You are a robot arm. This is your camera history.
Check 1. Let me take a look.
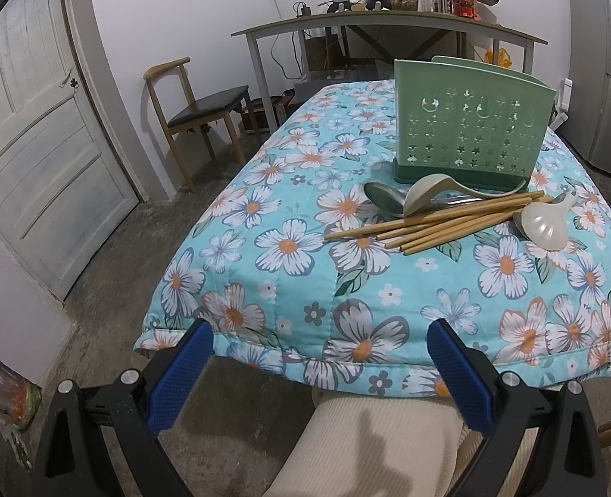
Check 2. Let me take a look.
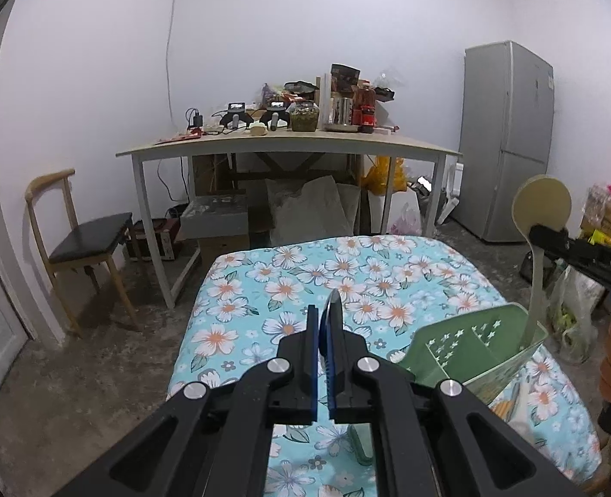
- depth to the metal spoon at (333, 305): 0.119 metres
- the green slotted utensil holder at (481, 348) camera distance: 0.203 metres
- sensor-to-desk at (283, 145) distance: 0.784 metres
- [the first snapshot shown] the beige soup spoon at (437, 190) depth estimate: 0.215 metres
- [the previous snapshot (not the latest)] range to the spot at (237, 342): 0.246 metres
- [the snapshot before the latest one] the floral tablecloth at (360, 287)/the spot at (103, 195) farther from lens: the spot at (103, 195)
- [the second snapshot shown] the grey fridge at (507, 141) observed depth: 1.363 metres
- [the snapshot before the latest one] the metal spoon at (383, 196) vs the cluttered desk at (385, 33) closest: the metal spoon
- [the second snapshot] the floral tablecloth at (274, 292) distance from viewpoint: 0.459 metres
